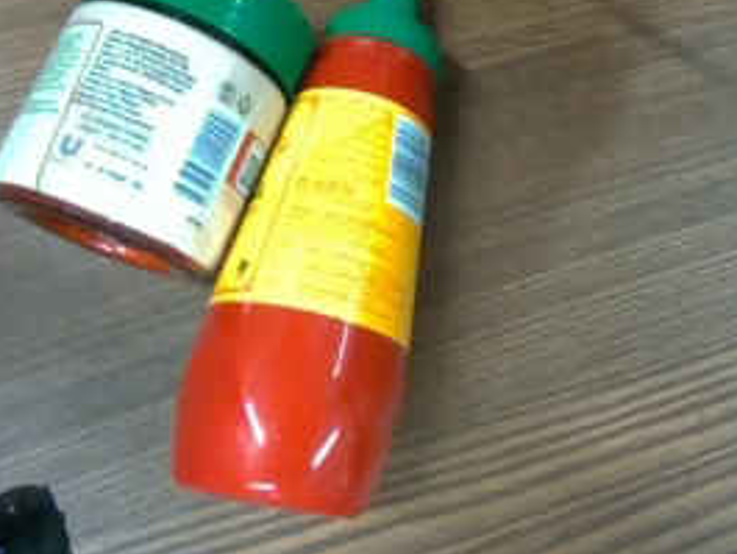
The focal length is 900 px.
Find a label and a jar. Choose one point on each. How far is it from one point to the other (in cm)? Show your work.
Label: pixel (326, 246), depth ≈ 24.8 cm
Jar: pixel (165, 84), depth ≈ 23.9 cm
Difference in the image plane ≈ 6.0 cm
Depth difference = 24.8 - 23.9 = 0.9 cm
Total distance = √(difference in the image plane² + depth difference²) = √(6.0² + 0.9²) = 6.1 cm
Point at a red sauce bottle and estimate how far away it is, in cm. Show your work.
Position in the image: (290, 399)
Edges: (248, 209), (416, 259)
Size in the image = √((416 - 248)² + (259 - 209)²) = 175 px
Physical size ≈ 5.0 cm
Depth = focal length · physical size / size in the image = 900 · 5.0 / 175 = 25.7 cm
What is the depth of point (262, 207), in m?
0.257
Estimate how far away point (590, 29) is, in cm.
34.3
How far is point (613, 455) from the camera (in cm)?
30.6
